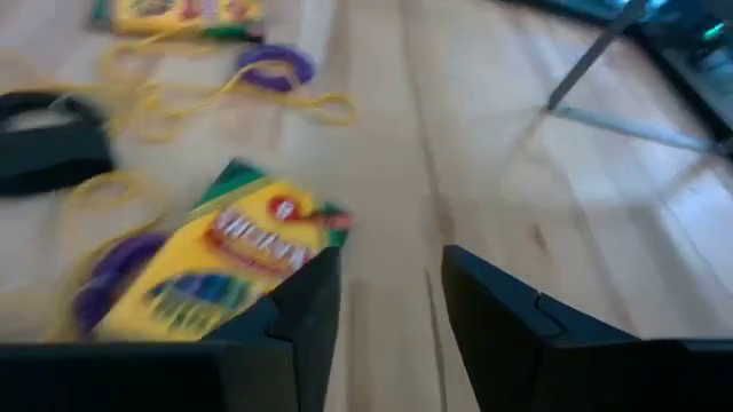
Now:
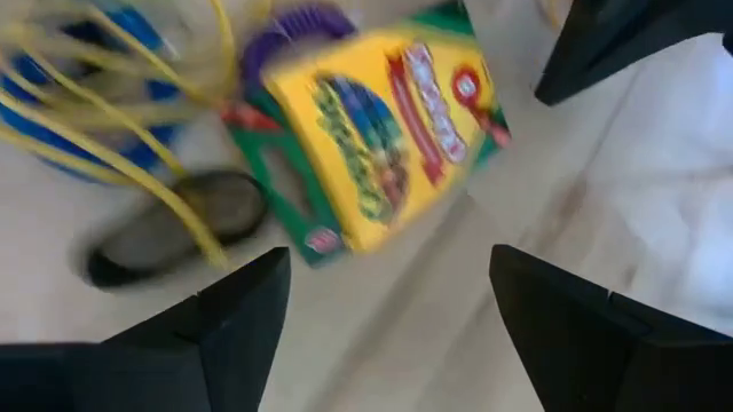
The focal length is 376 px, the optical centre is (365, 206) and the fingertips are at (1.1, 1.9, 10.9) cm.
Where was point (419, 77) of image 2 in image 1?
[238, 232]
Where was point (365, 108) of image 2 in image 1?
[205, 287]
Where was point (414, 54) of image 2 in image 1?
[223, 220]
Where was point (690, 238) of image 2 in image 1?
[559, 177]
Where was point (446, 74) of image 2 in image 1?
[262, 213]
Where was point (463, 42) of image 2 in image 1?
[262, 183]
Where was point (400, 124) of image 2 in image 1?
[244, 277]
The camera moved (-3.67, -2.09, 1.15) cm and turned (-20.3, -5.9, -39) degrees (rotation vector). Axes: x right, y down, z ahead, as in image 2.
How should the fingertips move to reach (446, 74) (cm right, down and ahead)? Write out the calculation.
Match in image 1: (262, 213)
Lens distortion: small
With the camera's turn undone = (262, 213) rotated by (20.3, 5.9, 39) degrees = (359, 27)
Disparity in x = 359 - 446 = -87 px
Pixels from centre = 359 - 365 = -6 px
Depth = (focal length × move right - pixels from centre × move ahead) / disparity = (376 × (-3.67) - (-6) × 1.15) / (-87) = (-1379.92 - (-6.9)) / (-87) = -1373.02 / (-87) = 15.8 cm
Right of the camera = (x - centre x) × depth / focal length = (446 - 365) × 15.8 / 376 = 3.4 cm
Down from the camera = (y - centre y) × depth / focal length = (74 - 206) × 15.8 / 376 = -5.5 cm
From the fingertips = (right, down, depth) - fingertips = (3.4, -5.5, 15.8) - (1.1, 1.9, 10.9) = (2.3, -7.4, 4.9) cm
Between the fingers? no
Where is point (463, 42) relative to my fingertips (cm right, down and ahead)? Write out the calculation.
Match in image 1: (262, 183)
Lens distortion: small
With the camera's turn undone = (262, 183) rotated by (20.3, 5.9, 39) degrees = (378, -3)
Disparity in x = 378 - 463 = -85 px
Pixels from centre = 378 - 365 = 13 px
Depth = (focal length × move right - pixels from centre × move ahead) / disparity = (376 × (-3.67) - 13 × 1.15) / (-85) = (-1379.92 - 14.95) / (-85) = -1394.87 / (-85) = 16.4 cm
Right of the camera = (x - centre x) × depth / focal length = (463 - 365) × 16.4 / 376 = 4.3 cm
Down from the camera = (y - centre y) × depth / focal length = (42 - 206) × 16.4 / 376 = -7.2 cm
From the fingertips = (right, down, depth) - fingertips = (4.3, -7.2, 16.4) - (1.1, 1.9, 10.9) = (3.2, -9.1, 5.5) cm
Between the fingers? no
